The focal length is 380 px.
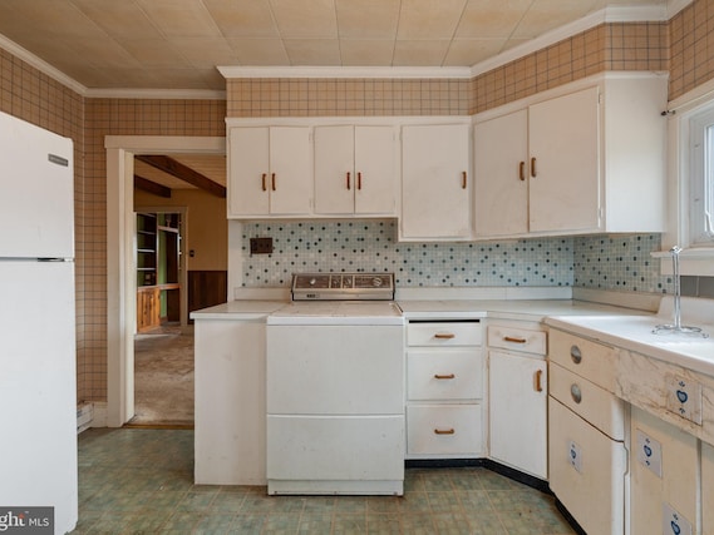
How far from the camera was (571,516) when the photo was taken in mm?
1534

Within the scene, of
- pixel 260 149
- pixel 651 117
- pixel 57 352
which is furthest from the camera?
pixel 260 149

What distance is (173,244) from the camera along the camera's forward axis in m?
7.19

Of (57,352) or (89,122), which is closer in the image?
(57,352)

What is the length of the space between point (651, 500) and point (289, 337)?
1434mm

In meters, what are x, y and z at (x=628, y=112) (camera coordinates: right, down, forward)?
(1.29, -0.74, 1.75)

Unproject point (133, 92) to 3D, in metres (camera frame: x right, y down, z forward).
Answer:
(-1.50, -1.18, 2.59)

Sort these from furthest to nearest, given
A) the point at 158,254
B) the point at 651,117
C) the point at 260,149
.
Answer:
the point at 158,254 → the point at 260,149 → the point at 651,117

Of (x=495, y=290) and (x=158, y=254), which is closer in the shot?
(x=495, y=290)

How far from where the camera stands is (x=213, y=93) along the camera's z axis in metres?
2.59

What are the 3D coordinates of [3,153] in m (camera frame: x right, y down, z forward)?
(-1.03, -0.33, 1.13)

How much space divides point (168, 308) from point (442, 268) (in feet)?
20.2

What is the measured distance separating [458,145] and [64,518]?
2445mm

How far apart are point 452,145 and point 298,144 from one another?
911 millimetres

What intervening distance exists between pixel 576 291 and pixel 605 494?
136 cm

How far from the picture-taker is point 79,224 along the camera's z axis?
2.58 m

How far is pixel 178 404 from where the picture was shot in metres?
3.04

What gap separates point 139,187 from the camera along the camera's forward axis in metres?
5.35

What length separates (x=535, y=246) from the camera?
2.44 metres

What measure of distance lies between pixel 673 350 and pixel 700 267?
79 cm

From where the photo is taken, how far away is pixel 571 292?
241cm

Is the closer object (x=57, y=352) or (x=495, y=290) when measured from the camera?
(x=57, y=352)

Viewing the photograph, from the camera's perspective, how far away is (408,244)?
246cm
